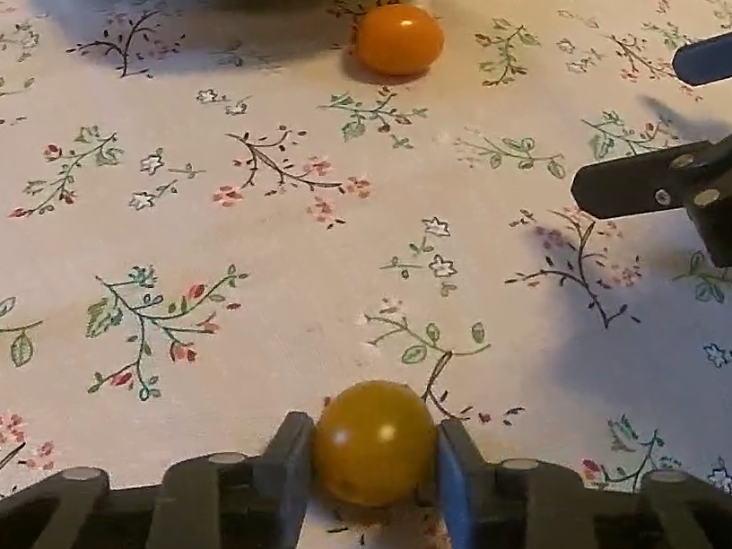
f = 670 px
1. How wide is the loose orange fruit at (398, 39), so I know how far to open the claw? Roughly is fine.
About 4 centimeters across.
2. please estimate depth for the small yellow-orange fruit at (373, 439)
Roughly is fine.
About 14 centimeters from the camera.
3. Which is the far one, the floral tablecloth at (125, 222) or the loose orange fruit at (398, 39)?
That's the loose orange fruit.
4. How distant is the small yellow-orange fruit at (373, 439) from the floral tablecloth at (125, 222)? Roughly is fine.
About 12 centimeters.
